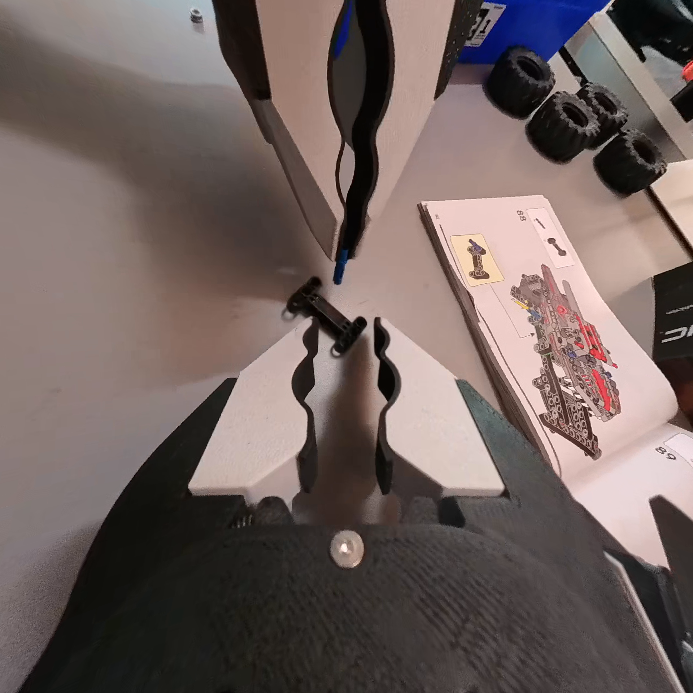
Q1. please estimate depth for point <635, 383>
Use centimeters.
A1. 19 cm

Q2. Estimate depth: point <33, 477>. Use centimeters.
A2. 11 cm

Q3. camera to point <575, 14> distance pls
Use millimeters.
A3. 265 mm

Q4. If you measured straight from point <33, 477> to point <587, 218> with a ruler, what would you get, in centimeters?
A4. 40 cm

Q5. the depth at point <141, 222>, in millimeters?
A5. 148 mm

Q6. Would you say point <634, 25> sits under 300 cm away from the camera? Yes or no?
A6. yes

